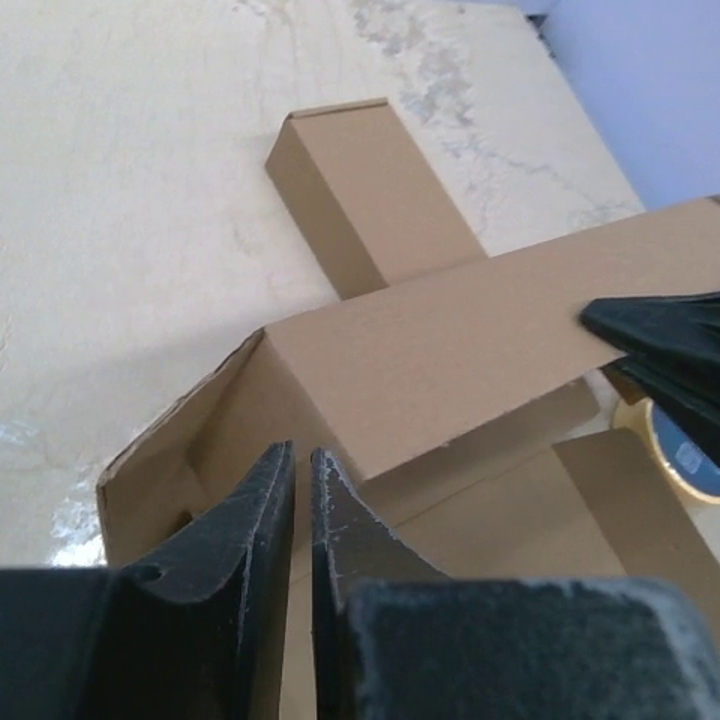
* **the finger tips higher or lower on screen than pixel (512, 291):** lower
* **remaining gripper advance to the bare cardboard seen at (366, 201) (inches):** 10.4
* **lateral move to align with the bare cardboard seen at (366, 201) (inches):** right 1.2
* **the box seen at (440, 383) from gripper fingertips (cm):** 5.0
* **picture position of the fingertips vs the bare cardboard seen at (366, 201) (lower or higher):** lower
